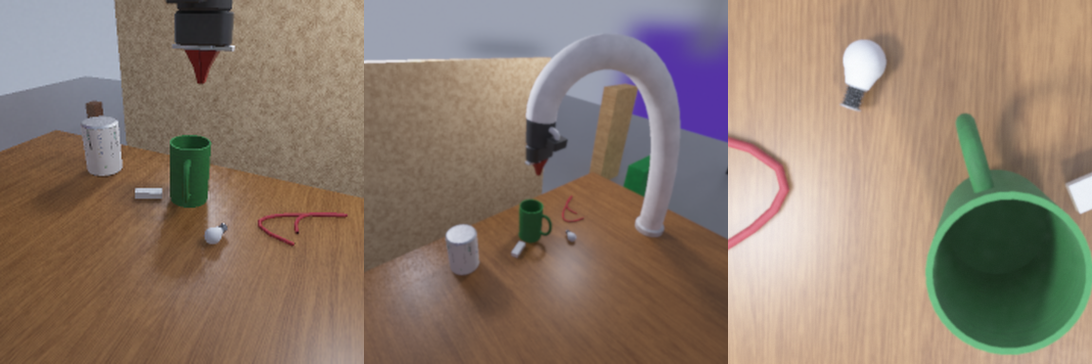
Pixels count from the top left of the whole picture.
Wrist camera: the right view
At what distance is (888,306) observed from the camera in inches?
12.78

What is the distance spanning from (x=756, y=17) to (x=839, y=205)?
0.13 m

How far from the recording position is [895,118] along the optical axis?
0.31 meters

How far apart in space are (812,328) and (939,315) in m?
0.15

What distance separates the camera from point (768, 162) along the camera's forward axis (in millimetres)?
318

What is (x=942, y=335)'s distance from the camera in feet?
1.06

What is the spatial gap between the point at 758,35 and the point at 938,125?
0.413 feet

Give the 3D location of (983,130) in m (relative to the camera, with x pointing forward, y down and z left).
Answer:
(0.304, -0.033, -0.046)

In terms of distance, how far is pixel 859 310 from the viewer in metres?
0.33

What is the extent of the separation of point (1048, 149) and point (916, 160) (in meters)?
0.08

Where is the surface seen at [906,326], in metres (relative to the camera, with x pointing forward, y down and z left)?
(0.325, 0.097, 0.002)

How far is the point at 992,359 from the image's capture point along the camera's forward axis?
0.32 meters

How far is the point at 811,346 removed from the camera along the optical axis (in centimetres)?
33.5

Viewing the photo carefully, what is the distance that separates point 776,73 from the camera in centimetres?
31.7

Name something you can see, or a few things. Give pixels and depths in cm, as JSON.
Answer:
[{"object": "bulb", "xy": [861, 70], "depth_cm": 28.7}, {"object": "mug", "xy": [1005, 259], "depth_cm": 30.7}]
